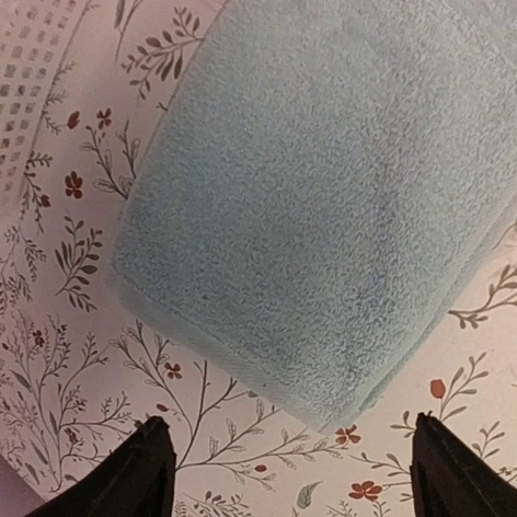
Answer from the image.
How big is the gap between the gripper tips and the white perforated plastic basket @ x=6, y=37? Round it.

about 21cm

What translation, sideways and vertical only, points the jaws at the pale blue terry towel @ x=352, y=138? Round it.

right 2cm, up 6cm

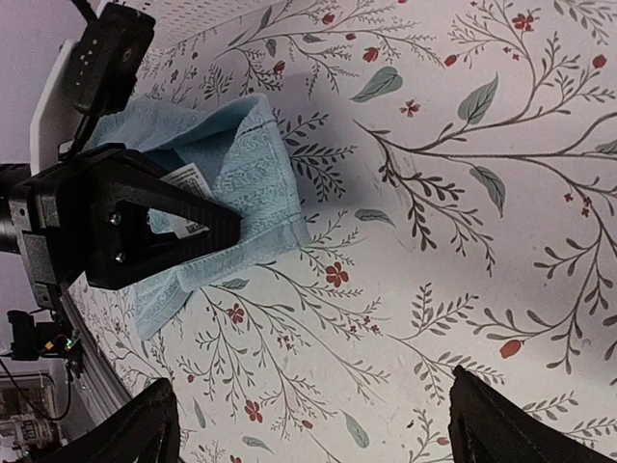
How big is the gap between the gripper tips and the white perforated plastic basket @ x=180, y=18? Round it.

about 37cm

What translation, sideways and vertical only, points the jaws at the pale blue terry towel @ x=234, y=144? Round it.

left 4cm, up 6cm

